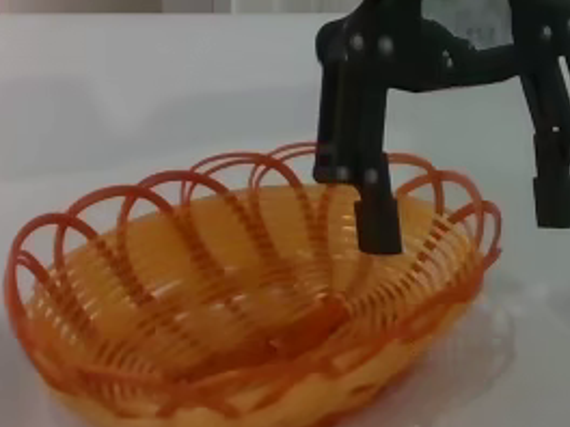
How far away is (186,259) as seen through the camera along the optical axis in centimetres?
47.6

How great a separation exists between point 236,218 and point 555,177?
0.120 meters

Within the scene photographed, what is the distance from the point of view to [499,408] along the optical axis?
0.419m

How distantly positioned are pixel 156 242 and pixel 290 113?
0.659 ft

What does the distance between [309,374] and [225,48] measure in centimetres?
40.7

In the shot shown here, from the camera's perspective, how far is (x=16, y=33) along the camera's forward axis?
76.1 centimetres

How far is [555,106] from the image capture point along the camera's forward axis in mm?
428

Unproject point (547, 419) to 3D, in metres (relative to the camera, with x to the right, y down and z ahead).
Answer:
(0.084, 0.066, 0.415)

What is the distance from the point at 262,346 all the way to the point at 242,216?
5.8 centimetres

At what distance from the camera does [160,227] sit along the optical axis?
473 mm

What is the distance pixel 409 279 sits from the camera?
0.463 m

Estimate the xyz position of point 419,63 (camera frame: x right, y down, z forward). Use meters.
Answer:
(0.041, -0.046, 0.399)

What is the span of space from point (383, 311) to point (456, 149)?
6.99 inches

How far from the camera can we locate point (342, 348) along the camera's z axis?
1.229ft

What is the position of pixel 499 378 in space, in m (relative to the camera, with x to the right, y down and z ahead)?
(0.072, 0.056, 0.435)

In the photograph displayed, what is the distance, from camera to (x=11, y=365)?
439 mm

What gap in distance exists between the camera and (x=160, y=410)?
14.17 inches

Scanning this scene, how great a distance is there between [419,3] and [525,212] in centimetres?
18.3
